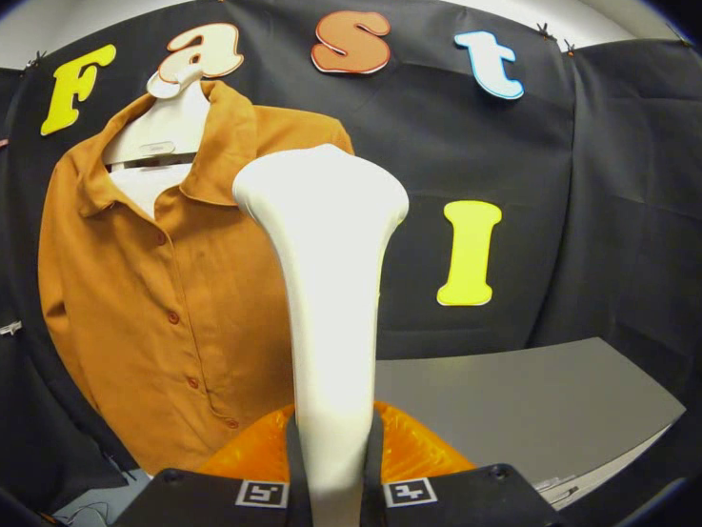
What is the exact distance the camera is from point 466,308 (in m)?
0.79

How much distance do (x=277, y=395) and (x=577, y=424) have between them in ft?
1.26

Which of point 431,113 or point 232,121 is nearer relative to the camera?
point 232,121

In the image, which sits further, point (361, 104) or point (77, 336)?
point (361, 104)

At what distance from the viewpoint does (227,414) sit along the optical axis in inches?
12.27

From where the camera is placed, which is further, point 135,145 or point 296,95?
point 296,95

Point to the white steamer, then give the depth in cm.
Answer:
[323,294], 11.0 cm

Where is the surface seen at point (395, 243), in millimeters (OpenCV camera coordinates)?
(106, -55, 733)

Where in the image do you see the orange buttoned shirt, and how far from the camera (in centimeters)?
(159, 294), 28.2 centimeters

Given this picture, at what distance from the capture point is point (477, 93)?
2.078 feet

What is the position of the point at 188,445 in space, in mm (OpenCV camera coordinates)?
(-223, 288, 315)

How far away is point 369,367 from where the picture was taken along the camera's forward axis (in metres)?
0.11

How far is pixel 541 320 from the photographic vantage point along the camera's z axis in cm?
82.9

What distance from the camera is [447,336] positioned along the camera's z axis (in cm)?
81.3

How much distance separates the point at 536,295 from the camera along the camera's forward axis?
0.81 meters

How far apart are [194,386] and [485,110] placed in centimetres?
87.6

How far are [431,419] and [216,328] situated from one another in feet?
0.90

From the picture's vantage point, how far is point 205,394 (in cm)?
30.4

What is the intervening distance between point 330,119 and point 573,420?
0.51 meters
